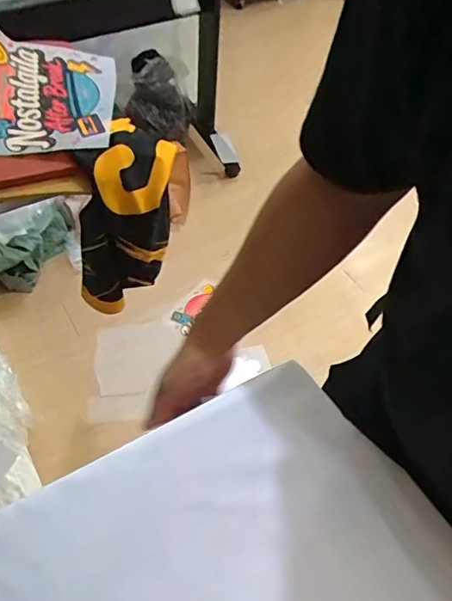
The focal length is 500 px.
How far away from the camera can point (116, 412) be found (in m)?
1.39

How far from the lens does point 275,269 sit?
0.54m

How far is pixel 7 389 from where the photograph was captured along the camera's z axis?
1307mm

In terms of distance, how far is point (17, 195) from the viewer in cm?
72.4

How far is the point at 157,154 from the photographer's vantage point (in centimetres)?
77.6

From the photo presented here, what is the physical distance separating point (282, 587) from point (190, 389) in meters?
0.23

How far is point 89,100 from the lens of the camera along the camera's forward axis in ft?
2.69

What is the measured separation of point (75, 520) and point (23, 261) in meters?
1.42

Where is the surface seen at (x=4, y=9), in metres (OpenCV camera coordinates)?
(-0.705, -0.924, 1.643)

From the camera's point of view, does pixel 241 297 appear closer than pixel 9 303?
Yes

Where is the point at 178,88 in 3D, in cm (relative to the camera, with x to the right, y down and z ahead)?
(-18.9, -83.4, 204.3)

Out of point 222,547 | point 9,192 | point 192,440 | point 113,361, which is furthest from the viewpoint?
point 113,361

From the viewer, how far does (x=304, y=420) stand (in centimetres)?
50.1

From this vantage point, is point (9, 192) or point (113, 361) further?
point (113, 361)

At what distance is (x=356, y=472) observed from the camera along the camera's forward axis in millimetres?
485

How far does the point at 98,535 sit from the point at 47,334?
1.25 metres

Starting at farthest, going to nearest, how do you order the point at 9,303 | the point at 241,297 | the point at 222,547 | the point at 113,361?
the point at 9,303 > the point at 113,361 > the point at 241,297 > the point at 222,547

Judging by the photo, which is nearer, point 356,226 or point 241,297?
point 356,226

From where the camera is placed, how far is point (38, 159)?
2.436ft

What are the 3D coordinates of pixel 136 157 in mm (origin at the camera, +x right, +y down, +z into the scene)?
(-134, -212, 763)

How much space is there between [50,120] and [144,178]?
0.17 m

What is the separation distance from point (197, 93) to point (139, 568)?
2039mm

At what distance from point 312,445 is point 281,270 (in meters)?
0.18
